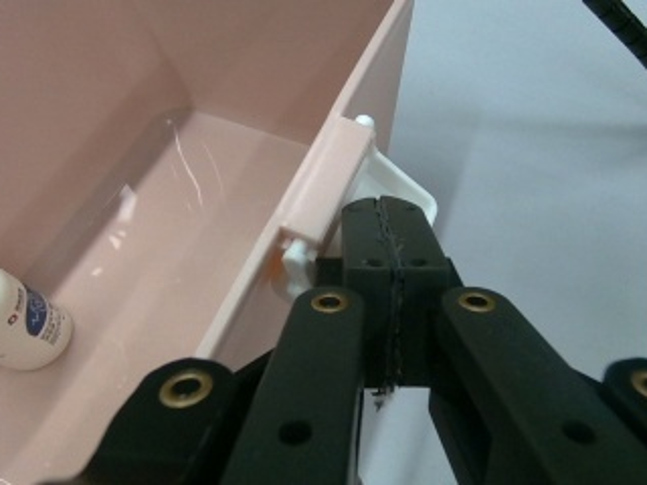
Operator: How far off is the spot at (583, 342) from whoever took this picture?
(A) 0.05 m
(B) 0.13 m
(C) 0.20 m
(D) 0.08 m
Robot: C
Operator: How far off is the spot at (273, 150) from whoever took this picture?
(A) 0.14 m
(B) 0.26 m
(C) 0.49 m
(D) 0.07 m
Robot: B
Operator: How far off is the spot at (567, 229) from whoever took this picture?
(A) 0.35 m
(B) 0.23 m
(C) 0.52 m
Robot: B
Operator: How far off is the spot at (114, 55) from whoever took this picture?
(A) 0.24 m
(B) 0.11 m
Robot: A
